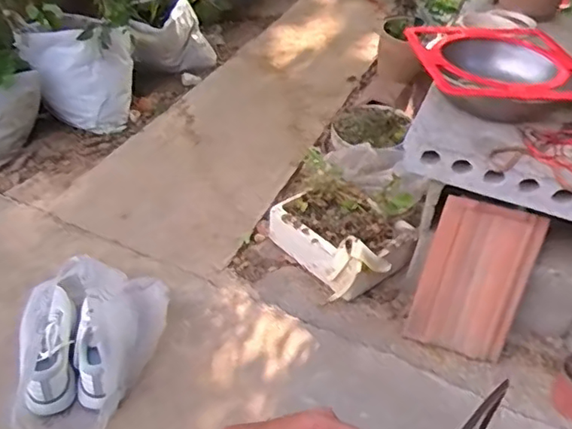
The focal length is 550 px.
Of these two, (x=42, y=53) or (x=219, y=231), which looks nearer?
(x=219, y=231)

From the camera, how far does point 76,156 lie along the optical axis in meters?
1.730

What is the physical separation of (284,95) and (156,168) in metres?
0.659

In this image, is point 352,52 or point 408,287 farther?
point 352,52

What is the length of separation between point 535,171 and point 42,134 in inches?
61.16

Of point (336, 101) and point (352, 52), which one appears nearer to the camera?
point (336, 101)

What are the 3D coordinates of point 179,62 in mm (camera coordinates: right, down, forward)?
(-431, -616, 2184)

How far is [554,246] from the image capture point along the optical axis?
4.112ft

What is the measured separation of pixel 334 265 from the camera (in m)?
1.293

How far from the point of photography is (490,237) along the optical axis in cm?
117.5

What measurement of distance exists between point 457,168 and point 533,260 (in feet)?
0.897

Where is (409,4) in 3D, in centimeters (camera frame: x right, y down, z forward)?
(45.8, -78.6, 207.0)

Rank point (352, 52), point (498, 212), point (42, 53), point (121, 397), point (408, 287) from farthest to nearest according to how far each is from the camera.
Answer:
point (352, 52), point (42, 53), point (408, 287), point (498, 212), point (121, 397)

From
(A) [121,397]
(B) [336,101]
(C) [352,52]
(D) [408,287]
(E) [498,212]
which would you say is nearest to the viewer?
(A) [121,397]

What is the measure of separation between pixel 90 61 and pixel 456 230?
4.201 feet

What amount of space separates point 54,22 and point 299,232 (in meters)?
1.189

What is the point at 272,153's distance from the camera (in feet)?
5.769

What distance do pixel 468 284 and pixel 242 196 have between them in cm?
66.4

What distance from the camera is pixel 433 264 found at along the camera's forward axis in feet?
3.998

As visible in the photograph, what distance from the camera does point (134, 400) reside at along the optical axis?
1.081 meters

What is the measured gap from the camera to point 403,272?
1.389 metres

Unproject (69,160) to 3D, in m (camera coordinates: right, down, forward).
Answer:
(-0.694, -0.173, 1.713)

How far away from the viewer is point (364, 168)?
1.616 m
